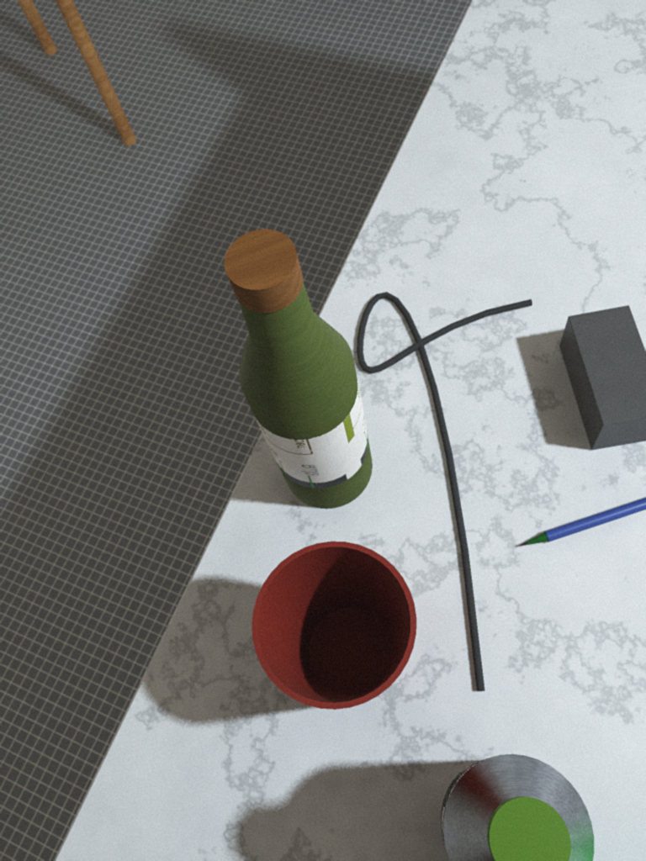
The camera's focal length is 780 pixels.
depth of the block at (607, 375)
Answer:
48.4 cm.
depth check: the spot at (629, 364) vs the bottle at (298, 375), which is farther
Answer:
The spot at (629, 364).
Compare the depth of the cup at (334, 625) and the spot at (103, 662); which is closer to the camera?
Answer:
The cup at (334, 625).
